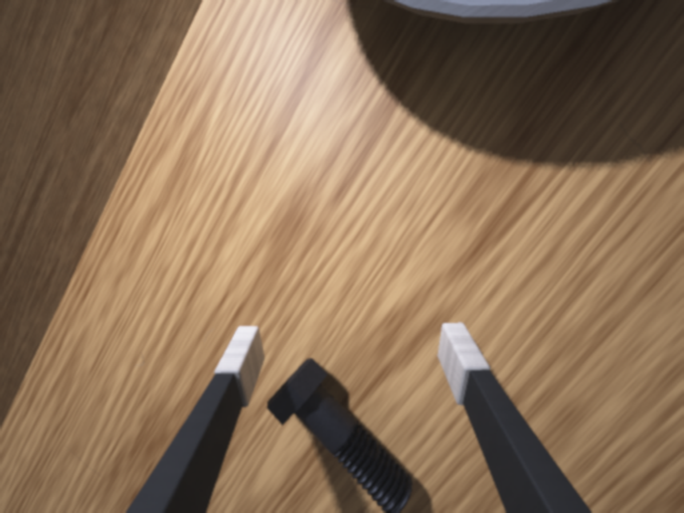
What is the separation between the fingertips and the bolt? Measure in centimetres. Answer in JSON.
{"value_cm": 3.6}
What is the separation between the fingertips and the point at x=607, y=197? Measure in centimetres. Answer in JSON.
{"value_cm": 10.6}
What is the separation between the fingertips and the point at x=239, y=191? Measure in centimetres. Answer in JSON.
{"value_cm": 8.9}
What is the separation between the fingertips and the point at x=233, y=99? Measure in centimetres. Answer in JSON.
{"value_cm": 12.7}
